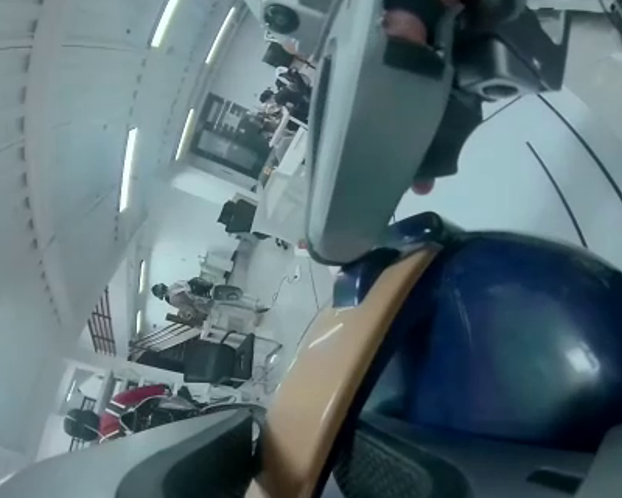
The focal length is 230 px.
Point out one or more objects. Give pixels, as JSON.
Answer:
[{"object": "tan handle", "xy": [333, 375]}]

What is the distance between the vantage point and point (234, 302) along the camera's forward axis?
3321 millimetres

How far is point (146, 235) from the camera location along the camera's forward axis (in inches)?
188.78

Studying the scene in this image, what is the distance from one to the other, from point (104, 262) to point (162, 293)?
63.64 inches

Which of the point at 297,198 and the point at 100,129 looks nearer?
the point at 297,198

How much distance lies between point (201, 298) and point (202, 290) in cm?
13.8

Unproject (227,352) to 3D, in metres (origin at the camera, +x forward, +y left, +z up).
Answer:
(2.295, 0.917, -1.116)

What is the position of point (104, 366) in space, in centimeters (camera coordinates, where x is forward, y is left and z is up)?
(214.2, 270.3, -141.0)

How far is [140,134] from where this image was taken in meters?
3.320

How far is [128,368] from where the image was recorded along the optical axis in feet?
7.418

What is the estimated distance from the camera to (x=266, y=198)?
160.6 centimetres

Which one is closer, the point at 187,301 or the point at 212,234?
the point at 187,301

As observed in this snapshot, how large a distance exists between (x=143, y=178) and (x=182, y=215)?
1136 mm

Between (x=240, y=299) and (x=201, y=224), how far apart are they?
2.528 m

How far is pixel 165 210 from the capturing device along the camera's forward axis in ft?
15.276

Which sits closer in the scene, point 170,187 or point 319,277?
point 319,277

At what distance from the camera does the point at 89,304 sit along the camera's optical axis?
2.667 metres

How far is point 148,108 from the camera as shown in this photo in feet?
10.443
